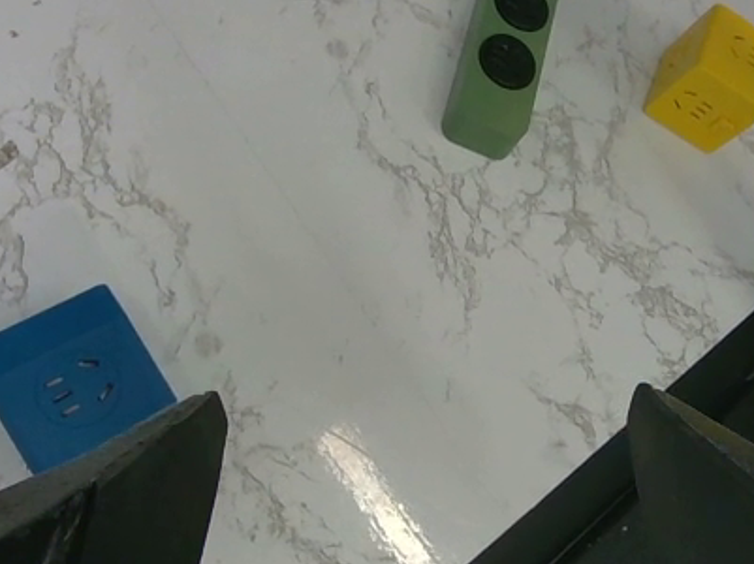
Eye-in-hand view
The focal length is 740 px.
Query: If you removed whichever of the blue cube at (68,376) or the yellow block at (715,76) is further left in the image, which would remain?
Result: the yellow block
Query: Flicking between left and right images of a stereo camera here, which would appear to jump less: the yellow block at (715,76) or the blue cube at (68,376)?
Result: the yellow block
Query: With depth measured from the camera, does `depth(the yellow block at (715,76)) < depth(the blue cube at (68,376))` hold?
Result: no
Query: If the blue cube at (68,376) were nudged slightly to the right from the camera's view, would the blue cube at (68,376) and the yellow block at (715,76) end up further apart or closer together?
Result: closer together
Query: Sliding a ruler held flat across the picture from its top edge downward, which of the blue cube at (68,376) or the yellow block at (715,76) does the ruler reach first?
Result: the yellow block
